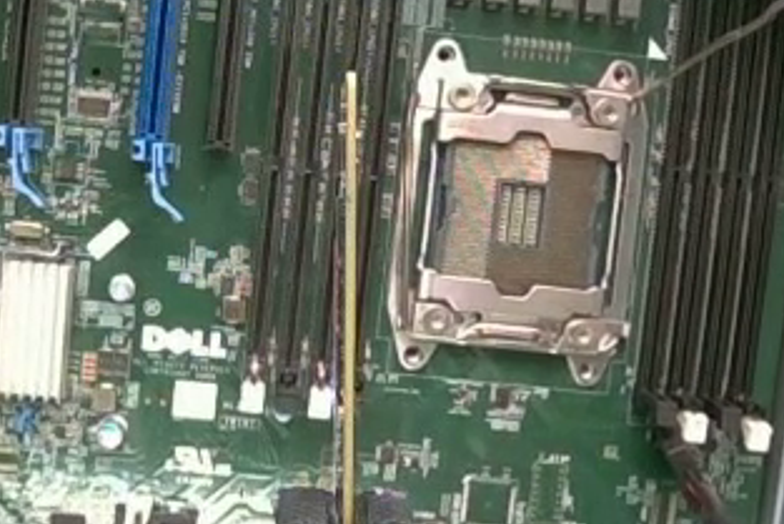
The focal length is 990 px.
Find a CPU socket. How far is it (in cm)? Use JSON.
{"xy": [522, 171], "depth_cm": 30.9}
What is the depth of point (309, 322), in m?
0.308
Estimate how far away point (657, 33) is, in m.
0.312
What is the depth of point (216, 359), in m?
0.311
